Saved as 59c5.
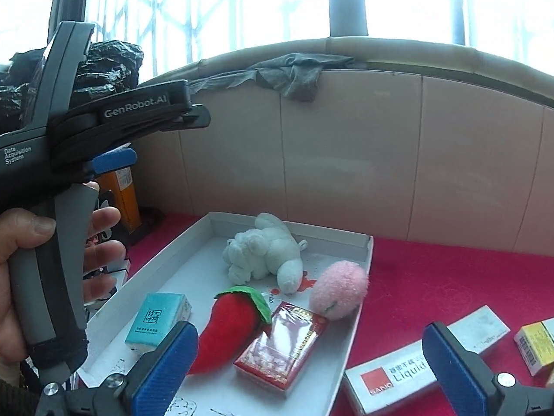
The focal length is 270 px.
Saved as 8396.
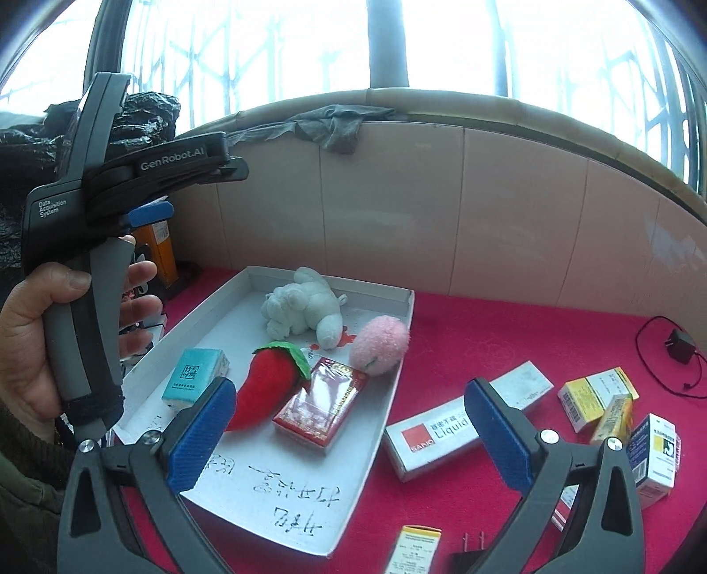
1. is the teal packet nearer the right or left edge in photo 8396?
Left.
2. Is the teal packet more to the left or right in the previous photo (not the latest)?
Left.
